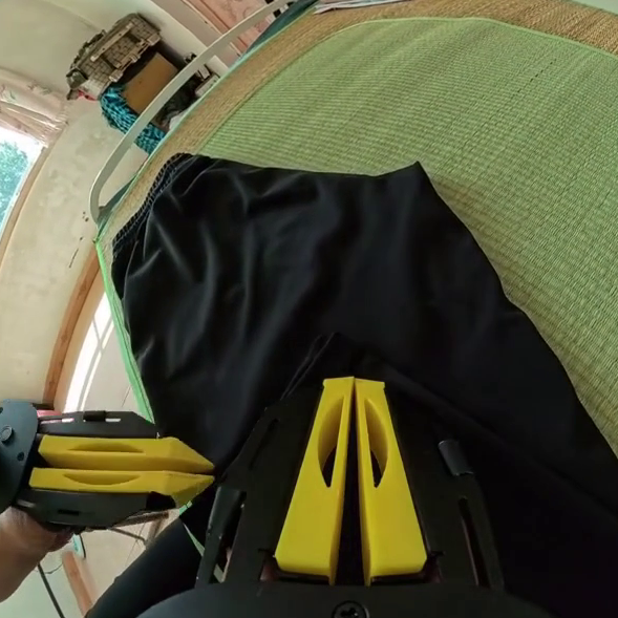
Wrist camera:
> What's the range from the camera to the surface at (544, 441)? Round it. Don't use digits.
three inches
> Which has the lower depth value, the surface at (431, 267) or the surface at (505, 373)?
the surface at (505, 373)
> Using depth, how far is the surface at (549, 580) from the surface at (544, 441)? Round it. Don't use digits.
three inches
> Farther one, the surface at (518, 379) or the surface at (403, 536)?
the surface at (518, 379)
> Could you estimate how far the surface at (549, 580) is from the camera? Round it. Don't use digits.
two inches
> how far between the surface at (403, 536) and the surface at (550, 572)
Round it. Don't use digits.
four inches
